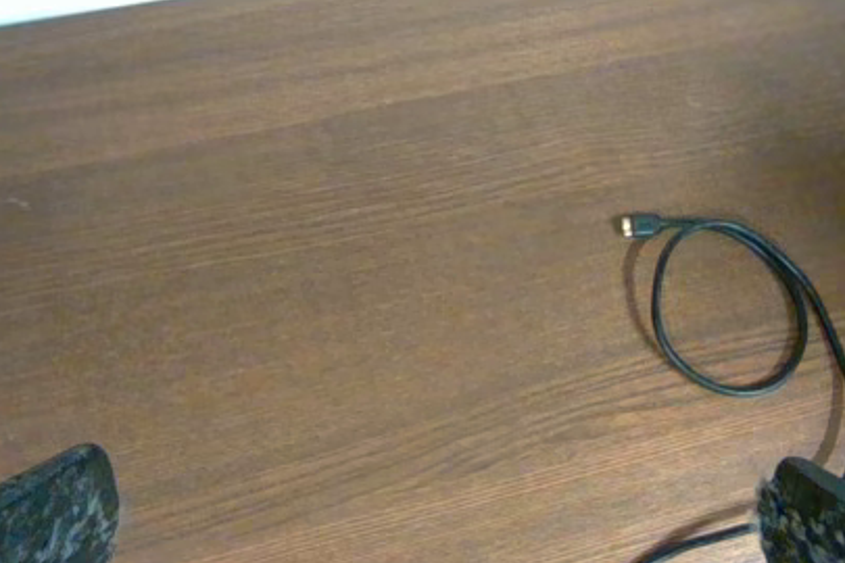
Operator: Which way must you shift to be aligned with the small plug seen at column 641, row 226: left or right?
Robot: Hmm, right.
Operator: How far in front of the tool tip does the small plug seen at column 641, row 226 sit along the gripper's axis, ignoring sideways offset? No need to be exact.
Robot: It's 37cm.
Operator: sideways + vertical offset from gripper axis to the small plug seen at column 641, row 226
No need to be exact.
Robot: Move the gripper 13cm right and 13cm down.
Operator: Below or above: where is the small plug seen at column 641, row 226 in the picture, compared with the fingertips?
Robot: In the picture, the small plug seen at column 641, row 226 is above the fingertips.
